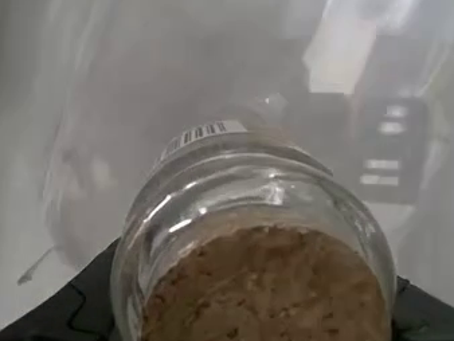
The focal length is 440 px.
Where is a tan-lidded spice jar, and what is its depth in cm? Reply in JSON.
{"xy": [253, 271], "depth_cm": 5.9}
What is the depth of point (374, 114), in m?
0.129
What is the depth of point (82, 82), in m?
0.137
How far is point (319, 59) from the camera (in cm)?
12.6
